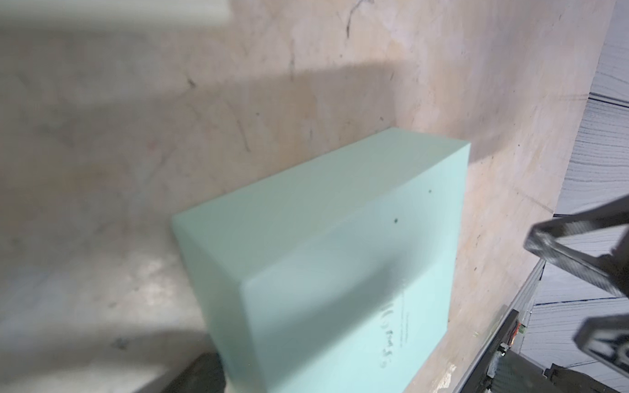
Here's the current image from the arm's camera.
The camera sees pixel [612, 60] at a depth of 439 mm.
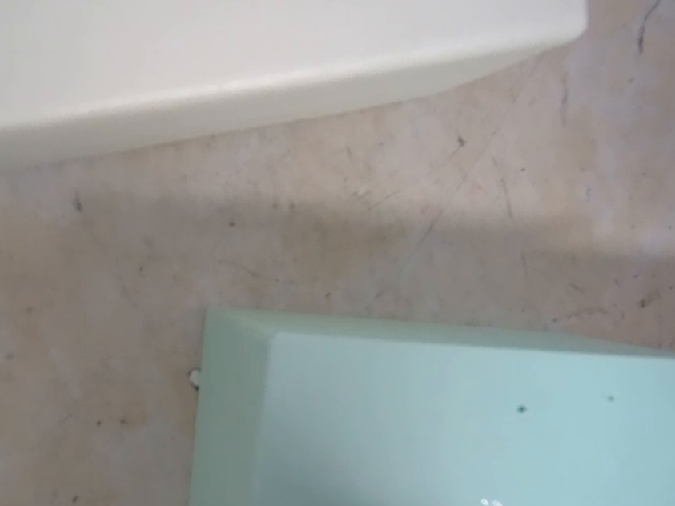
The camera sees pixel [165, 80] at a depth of 66 mm.
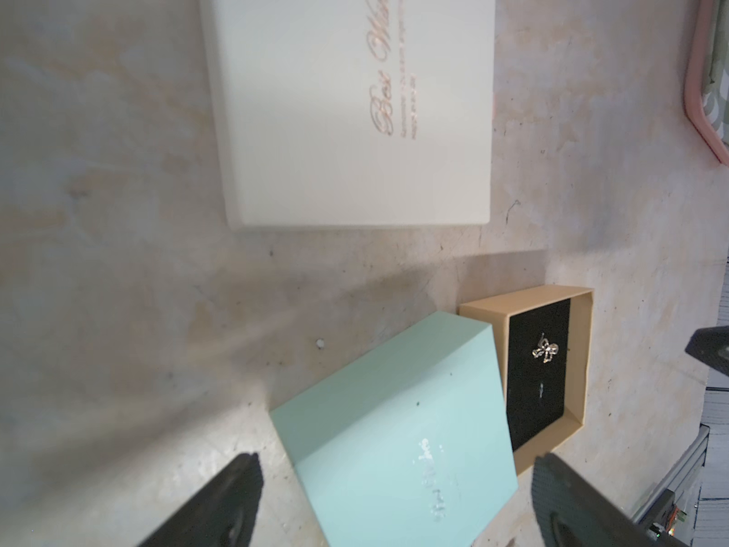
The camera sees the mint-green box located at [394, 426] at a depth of 104 mm.
